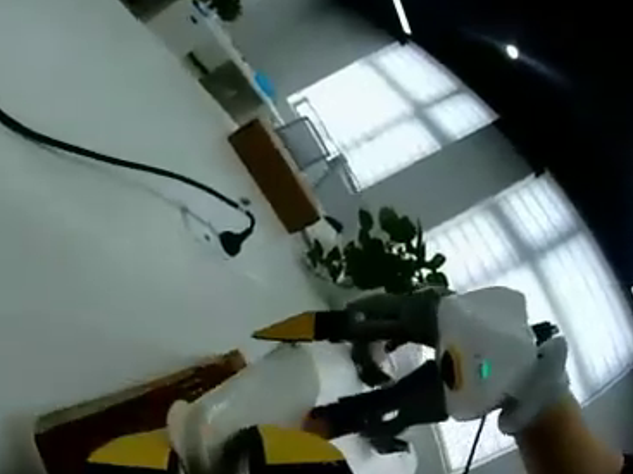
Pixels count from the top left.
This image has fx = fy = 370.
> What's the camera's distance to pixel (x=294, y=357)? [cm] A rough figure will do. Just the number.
24
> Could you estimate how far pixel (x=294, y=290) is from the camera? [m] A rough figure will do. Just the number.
0.73
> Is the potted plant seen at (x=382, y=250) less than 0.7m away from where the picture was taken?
No
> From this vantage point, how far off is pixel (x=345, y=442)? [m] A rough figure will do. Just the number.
0.60
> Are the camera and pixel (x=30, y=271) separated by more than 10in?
No
